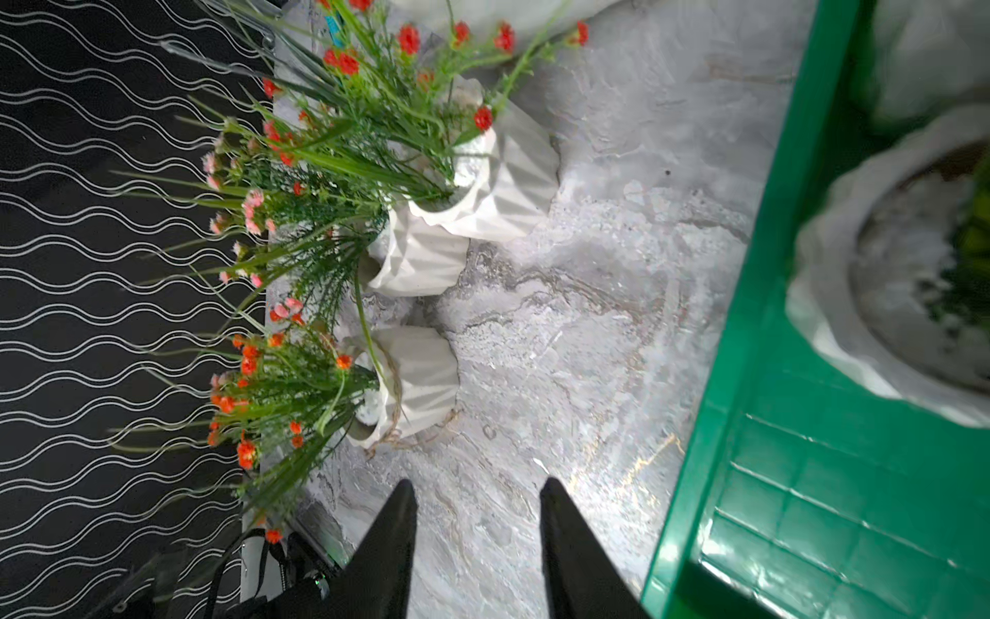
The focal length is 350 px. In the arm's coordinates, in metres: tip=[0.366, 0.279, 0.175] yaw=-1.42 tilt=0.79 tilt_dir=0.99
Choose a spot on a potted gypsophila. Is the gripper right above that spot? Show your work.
Potted gypsophila: at (888, 293)
Going straight down, the gripper lands at: (634, 396)
Offset right in the image ≈ 0.095 m
Offset up in the image ≈ 0.055 m
Image right, in the arm's axes = (cos(yaw), sin(yaw)) = (cos(-1.42), sin(-1.42)) = (0.150, -0.989)
Image up, in the arm's axes = (-sin(yaw), cos(yaw)) = (0.989, 0.150)
Move = offset right × image right + offset up × image up = 0.095 × (0.150, -0.989) + 0.055 × (0.989, 0.150) = (0.069, -0.086) m
Target = tip + move = (0.366, 0.279) + (0.069, -0.086) = (0.435, 0.193) m
Length of the move = √(0.069² + (-0.086)²) = 0.110 m
Lined up (within 0.02 m)? 0.110 ≥ 0.02, so no
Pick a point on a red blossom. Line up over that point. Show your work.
Red blossom: at (407, 35)
Going straight down, the gripper lands at: (634, 396)
Offset right in the image ≈ -0.056 m
Offset up in the image ≈ 0.160 m
Image right, in the arm's axes = (cos(yaw), sin(yaw)) = (cos(-1.42), sin(-1.42)) = (0.150, -0.989)
Image up, in the arm's axes = (-sin(yaw), cos(yaw)) = (0.989, 0.150)
Move = offset right × image right + offset up × image up = -0.056 × (0.150, -0.989) + 0.160 × (0.989, 0.150) = (0.150, 0.079) m
Target = tip + move = (0.366, 0.279) + (0.150, 0.079) = (0.516, 0.358) m
Length of the move = √(0.150² + 0.079²) = 0.170 m
Lined up already (within 0.02 m)? 0.170 ≥ 0.02, so no
